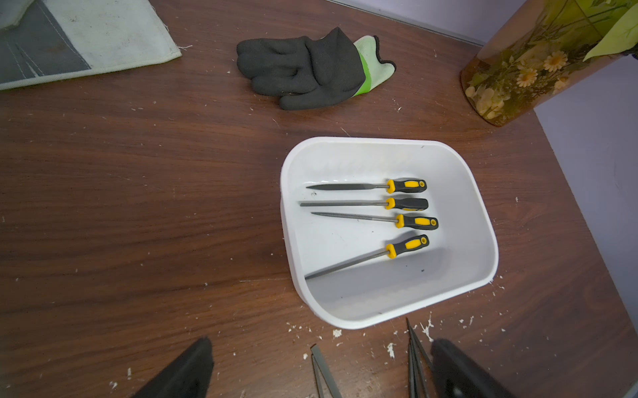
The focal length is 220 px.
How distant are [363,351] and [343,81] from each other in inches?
12.76

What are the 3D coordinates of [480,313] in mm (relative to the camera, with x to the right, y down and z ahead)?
(226, 151, 303)

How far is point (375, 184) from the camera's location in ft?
0.980

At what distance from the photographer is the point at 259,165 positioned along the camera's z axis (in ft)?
0.852

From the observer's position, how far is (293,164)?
20.8 centimetres

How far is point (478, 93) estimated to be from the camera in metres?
0.451

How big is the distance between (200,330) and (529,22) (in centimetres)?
60.9

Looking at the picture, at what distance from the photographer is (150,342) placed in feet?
0.569

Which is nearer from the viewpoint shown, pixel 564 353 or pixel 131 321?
pixel 131 321

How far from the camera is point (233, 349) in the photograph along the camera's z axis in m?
0.191

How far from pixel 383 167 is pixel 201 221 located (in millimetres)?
218

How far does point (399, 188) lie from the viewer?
0.992ft

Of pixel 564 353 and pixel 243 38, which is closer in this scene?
pixel 243 38

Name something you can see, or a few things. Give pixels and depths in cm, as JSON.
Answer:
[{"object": "storage box", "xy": [286, 171], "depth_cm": 19.5}]

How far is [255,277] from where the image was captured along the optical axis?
0.715 feet

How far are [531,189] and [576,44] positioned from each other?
23.3 cm

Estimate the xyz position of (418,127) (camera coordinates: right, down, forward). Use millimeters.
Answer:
(167, -111, 386)

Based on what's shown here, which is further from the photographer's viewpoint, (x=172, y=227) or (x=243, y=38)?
(x=243, y=38)
